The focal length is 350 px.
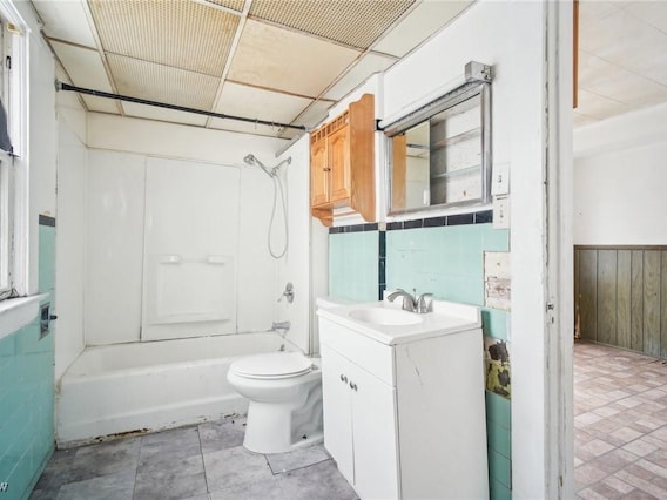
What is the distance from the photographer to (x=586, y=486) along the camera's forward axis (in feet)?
5.64

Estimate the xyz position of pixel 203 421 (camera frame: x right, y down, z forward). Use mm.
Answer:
(-853, 1126, 2241)

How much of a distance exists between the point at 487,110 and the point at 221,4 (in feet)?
4.08

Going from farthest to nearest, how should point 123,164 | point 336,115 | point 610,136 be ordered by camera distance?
1. point 610,136
2. point 123,164
3. point 336,115

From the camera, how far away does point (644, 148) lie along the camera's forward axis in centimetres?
375

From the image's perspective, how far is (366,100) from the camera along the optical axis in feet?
7.03

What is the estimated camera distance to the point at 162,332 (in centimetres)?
284

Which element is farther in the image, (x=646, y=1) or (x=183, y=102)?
(x=183, y=102)

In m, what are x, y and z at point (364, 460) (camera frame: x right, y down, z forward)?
(0.13, 0.89, 1.48)

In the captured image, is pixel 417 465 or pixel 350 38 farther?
pixel 350 38

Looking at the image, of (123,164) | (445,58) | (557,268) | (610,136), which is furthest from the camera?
(610,136)

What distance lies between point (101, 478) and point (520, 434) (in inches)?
75.6

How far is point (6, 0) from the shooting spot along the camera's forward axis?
1.29 metres

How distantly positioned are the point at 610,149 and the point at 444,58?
3.26 m

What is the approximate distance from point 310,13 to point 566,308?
1626 millimetres

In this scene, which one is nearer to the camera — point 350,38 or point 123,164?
point 350,38

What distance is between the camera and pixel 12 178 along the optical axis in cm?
144

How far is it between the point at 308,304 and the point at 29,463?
68.6 inches

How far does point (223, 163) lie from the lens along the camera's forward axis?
10.1ft

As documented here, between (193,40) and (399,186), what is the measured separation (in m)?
1.36

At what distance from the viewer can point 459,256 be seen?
64.2 inches

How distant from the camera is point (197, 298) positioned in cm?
297

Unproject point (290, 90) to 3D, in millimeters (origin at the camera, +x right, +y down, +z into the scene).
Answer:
(-294, -1076, 2340)
